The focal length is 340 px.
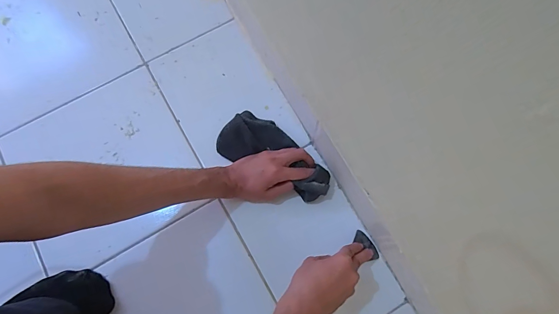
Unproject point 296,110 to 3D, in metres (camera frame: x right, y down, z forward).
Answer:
(0.031, -0.086, 0.623)

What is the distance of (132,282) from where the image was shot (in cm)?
54.4

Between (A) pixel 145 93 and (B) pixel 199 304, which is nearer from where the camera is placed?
(B) pixel 199 304

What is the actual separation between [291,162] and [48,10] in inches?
23.81

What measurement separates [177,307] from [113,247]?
147 mm

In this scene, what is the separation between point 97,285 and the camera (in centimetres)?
53.5

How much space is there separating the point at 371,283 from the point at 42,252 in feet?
1.740

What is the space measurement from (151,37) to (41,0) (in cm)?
25.7

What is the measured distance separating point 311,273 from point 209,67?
0.429 m

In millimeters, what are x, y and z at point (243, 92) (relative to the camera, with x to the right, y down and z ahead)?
(-68, -121, 632)

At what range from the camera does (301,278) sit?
1.415ft

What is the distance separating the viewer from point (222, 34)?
2.213 ft

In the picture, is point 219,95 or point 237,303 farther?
point 219,95

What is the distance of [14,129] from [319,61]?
569 mm

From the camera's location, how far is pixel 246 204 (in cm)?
57.1

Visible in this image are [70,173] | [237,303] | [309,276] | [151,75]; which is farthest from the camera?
[151,75]

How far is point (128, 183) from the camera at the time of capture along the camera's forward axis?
1.302 ft

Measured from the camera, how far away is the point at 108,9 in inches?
27.19

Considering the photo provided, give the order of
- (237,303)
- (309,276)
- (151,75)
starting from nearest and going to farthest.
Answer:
(309,276) < (237,303) < (151,75)

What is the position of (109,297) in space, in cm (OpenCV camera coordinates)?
(-26.9, 22.4, 53.4)

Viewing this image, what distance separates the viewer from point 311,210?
22.34 inches

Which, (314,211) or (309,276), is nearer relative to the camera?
(309,276)

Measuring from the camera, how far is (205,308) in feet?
1.719
